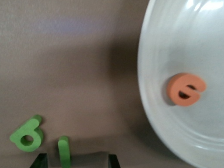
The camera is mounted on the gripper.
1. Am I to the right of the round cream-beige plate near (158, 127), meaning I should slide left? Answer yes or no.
No.
